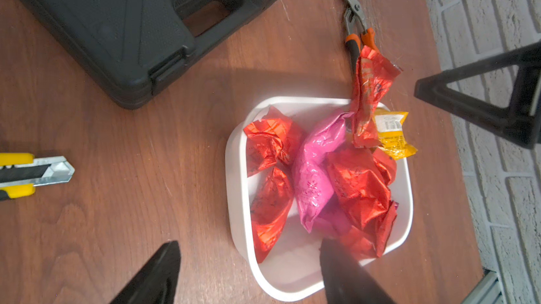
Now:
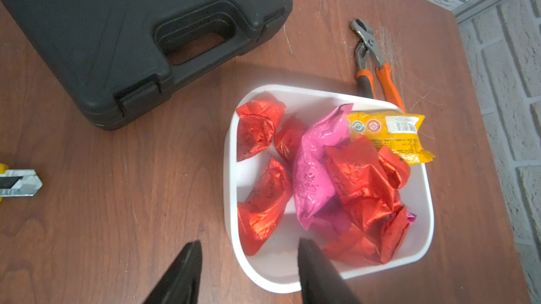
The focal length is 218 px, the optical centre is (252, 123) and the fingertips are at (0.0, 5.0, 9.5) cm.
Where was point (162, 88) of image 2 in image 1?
[186, 62]
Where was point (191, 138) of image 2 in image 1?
[208, 111]
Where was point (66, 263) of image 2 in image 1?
[112, 240]
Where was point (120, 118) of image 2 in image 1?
[149, 95]
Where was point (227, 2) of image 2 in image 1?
out of view
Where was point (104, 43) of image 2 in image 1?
[128, 16]
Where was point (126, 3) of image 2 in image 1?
out of view
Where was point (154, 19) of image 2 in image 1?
out of view
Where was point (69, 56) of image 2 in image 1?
[97, 31]
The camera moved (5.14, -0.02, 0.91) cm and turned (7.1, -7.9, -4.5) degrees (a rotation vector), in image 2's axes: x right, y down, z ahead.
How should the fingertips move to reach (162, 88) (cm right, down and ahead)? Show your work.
Same point in image 1: (186, 62)
Lens distortion: small
Corrected for the turn = (186, 62) rotated by (-7.1, 7.9, 4.5) degrees = (223, 88)
Parallax in x = 223 − 162 = 61 px
Pixels from centre = 223 − 252 = -29 px
Depth = (focal length × move right − pixels from centre × move ahead) / parallax = (218 × 5.14 − (-29) × 0.91) / 61 = (1120.52 − (-26.39)) / 61 = 1146.91 / 61 = 18.8 cm
Right of the camera ≈ -7.8 cm
Down from the camera ≈ -2.8 cm
Offset = (right, down, depth) − fingertips = (-7.8, -2.8, 18.8) − (0.0, 5.0, 9.5) = (-7.8, -7.8, 9.3) cm
If I closed now, would that point be between the fingertips? no
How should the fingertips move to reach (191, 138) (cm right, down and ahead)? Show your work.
Same point in image 1: (208, 111)
Lens distortion: small
Corrected for the turn = (208, 111) rotated by (-7.1, 7.9, 4.5) degrees = (239, 136)
Parallax in x = 239 − 191 = 48 px
Pixels from centre = 239 − 252 = -13 px
Depth = (focal length × move right − pixels from centre × move ahead) / parallax = (218 × 5.14 − (-13) × 0.91) / 48 = (1120.52 − (-11.83)) / 48 = 1132.35 / 48 = 23.6 cm
Right of the camera = (x − centre x) × depth / focal length = (191 − 252) × 23.6 / 218 = -6.6 cm
Down from the camera = (y − centre y) × depth / focal length = (138 − 123) × 23.6 / 218 = 1.6 cm
Offset = (right, down, depth) − fingertips = (-6.6, 1.6, 23.6) − (0.0, 5.0, 9.5) = (-6.6, -3.4, 14.1) cm
If I closed now, would that point be between the fingertips? no
